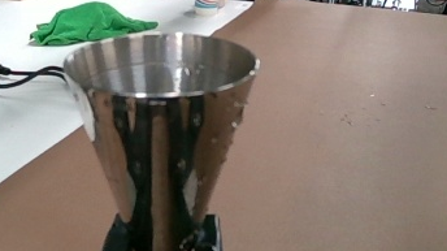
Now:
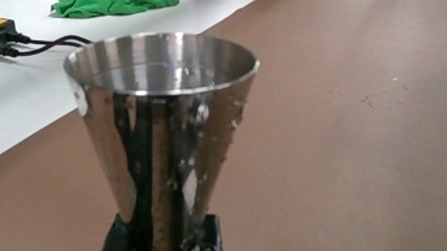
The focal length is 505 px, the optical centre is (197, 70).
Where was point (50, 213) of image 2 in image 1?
out of view
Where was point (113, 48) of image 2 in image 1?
moved
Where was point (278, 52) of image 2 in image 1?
[258, 73]
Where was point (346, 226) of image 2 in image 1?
[332, 249]
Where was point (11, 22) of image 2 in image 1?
out of view
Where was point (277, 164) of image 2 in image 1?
[262, 188]
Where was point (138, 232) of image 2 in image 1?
on the gripper
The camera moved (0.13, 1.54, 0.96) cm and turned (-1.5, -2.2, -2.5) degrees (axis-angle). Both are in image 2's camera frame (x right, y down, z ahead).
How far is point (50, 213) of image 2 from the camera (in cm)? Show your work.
Same point in image 1: out of view, so can't triangulate
Depth ~ 40.3 cm
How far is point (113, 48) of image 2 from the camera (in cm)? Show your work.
Same point in image 1: it moved, so can't triangulate
Depth ~ 13.7 cm
